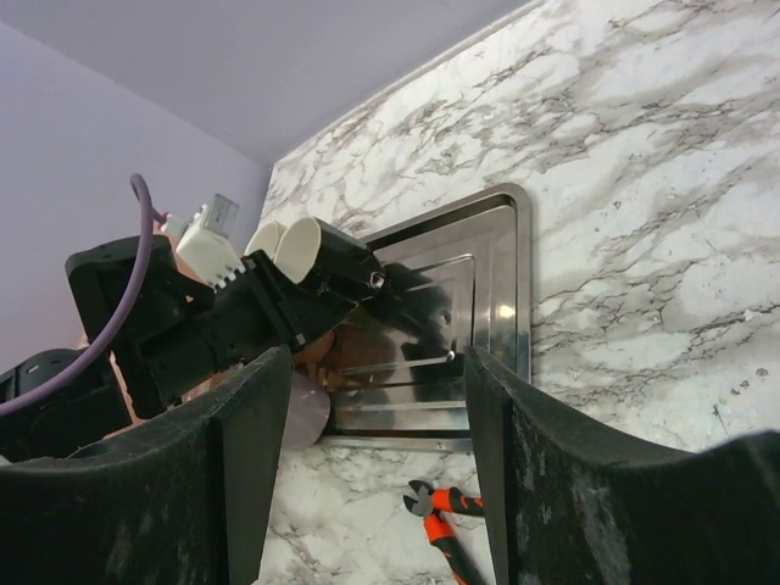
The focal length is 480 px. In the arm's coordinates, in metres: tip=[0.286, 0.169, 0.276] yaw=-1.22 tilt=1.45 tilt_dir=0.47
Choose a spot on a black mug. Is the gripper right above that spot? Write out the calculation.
Black mug: pixel (318, 256)
Where the gripper would land: (661, 468)
Offset right in the picture ~ -0.224 m
Offset up in the picture ~ 0.217 m
Picture right, in the arm's axes = (cos(yaw), sin(yaw)) = (cos(-1.22), sin(-1.22)) = (0.344, -0.939)
Picture up, in the arm's axes = (-sin(yaw), cos(yaw)) = (0.939, 0.344)
Move = offset right * picture right + offset up * picture up = -0.224 * (0.344, -0.939) + 0.217 * (0.939, 0.344) = (0.127, 0.285) m
Target = tip + move = (0.286, 0.169) + (0.127, 0.285) = (0.413, 0.454) m
Distance to move = sqrt(0.127**2 + 0.285**2) = 0.312 m
Lined up (within 0.02 m)? 0.312 >= 0.02, so no
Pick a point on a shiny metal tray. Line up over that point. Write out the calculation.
Shiny metal tray: pixel (456, 261)
Where the gripper would land: (661, 468)
Offset right in the picture ~ -0.141 m
Offset up in the picture ~ 0.227 m
Picture right, in the arm's axes = (cos(yaw), sin(yaw)) = (cos(-1.22), sin(-1.22)) = (0.344, -0.939)
Picture up, in the arm's axes = (-sin(yaw), cos(yaw)) = (0.939, 0.344)
Move = offset right * picture right + offset up * picture up = -0.141 * (0.344, -0.939) + 0.227 * (0.939, 0.344) = (0.165, 0.210) m
Target = tip + move = (0.286, 0.169) + (0.165, 0.210) = (0.451, 0.379) m
Distance to move = sqrt(0.165**2 + 0.210**2) = 0.267 m
Already lined up (within 0.02 m)? 0.267 >= 0.02, so no
